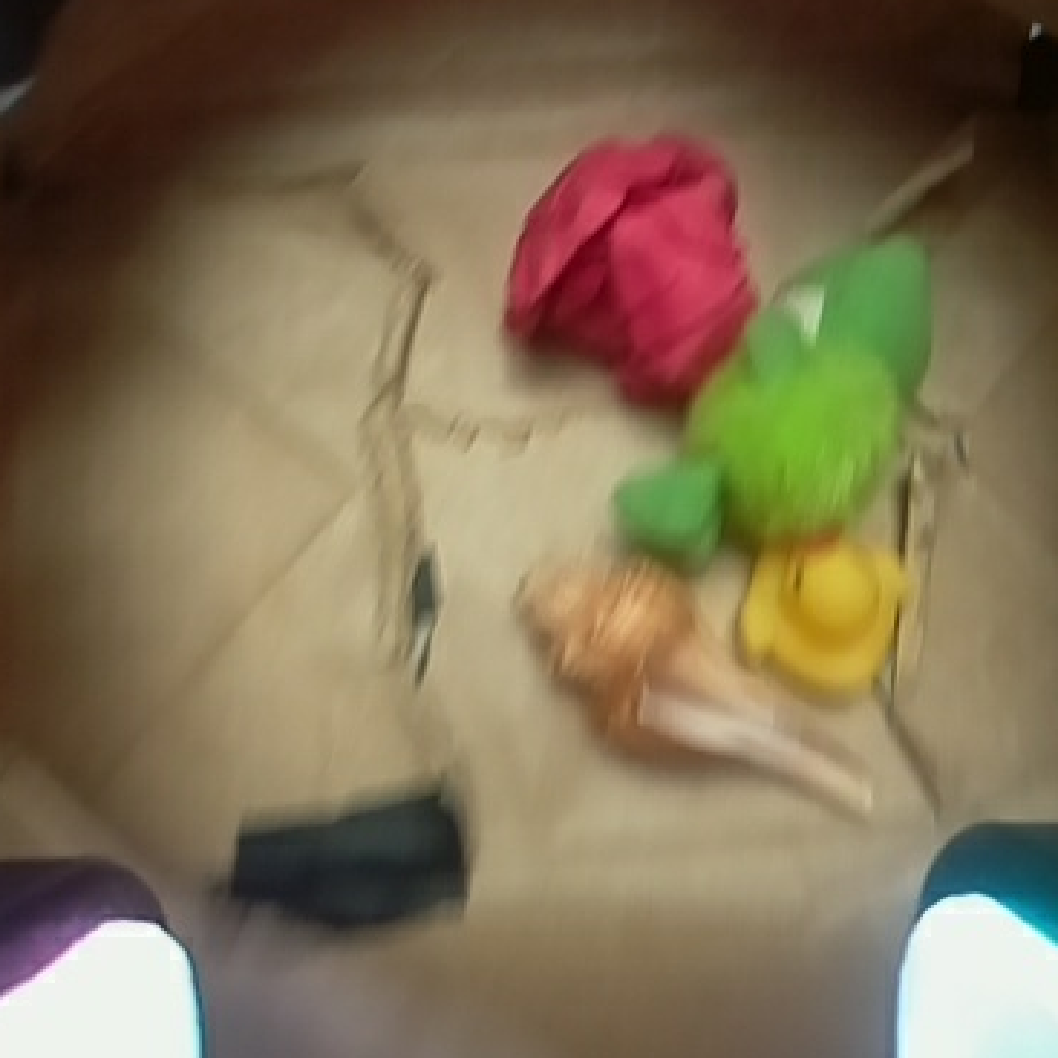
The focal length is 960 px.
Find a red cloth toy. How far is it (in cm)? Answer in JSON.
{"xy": [629, 266], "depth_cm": 17.9}
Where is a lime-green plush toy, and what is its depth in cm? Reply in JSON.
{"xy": [797, 422], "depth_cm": 17.5}
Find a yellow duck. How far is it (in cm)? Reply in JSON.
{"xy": [823, 603], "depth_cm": 18.6}
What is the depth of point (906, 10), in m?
0.21
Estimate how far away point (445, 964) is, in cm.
19.6
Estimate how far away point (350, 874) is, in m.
0.20
